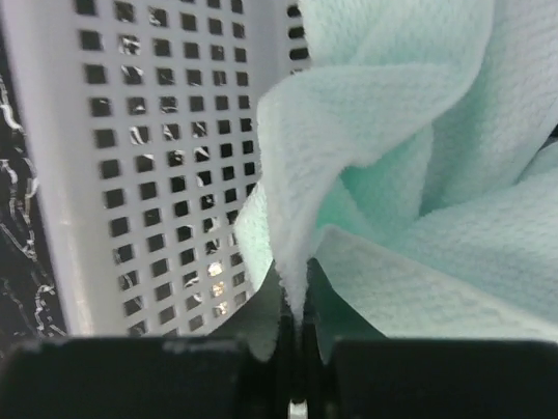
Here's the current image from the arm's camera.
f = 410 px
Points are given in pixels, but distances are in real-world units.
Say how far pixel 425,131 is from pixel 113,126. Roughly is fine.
11 centimetres

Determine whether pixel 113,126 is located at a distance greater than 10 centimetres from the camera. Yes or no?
yes

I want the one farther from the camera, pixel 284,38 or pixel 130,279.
pixel 284,38

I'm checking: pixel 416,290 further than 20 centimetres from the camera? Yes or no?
no

